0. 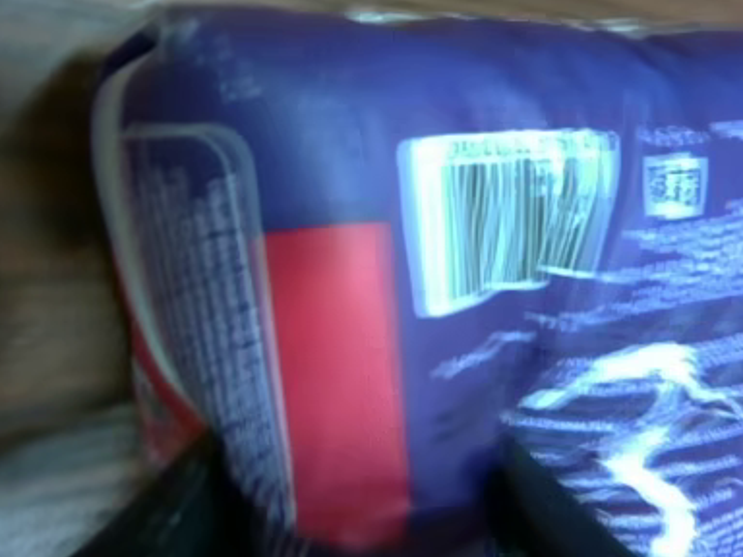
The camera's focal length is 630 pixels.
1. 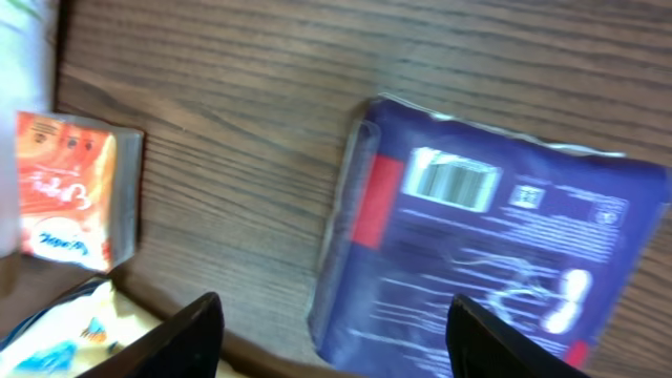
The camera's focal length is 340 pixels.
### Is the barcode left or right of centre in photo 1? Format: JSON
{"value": "right"}

